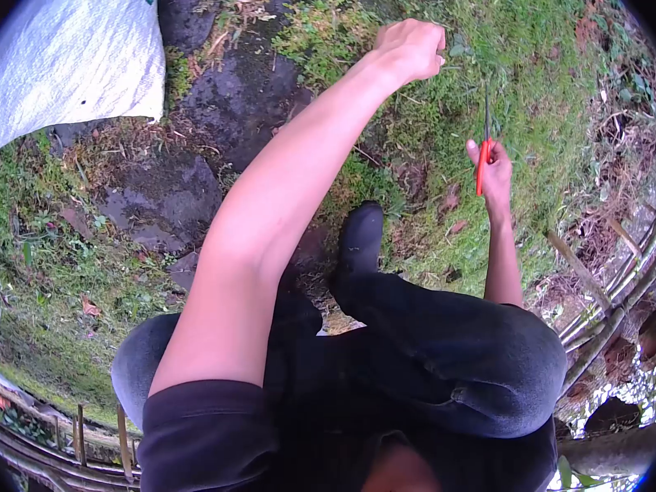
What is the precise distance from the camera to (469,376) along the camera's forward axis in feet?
0.567

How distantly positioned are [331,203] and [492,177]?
28.6 centimetres

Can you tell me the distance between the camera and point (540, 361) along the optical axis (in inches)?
5.28

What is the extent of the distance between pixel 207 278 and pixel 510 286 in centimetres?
42.7

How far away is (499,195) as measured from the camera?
0.333 metres

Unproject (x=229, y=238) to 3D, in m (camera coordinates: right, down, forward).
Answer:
(-0.072, -0.006, 0.176)

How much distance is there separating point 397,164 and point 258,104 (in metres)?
0.291

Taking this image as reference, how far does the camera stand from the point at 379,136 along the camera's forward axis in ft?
1.375

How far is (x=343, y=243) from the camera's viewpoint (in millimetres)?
494

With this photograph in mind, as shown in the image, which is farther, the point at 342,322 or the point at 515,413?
the point at 342,322

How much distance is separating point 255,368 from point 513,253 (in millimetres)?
410

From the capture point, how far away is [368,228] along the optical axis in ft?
1.558

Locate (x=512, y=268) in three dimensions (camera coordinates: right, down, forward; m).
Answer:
(0.308, 0.036, 0.337)

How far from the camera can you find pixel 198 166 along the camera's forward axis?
0.318 m

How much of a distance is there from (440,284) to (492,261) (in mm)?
530

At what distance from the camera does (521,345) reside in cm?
15.2

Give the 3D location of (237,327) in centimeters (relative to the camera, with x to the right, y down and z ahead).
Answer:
(-5.9, 5.3, 15.1)

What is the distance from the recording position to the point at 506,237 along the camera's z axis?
0.338 metres

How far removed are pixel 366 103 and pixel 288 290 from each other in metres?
0.390
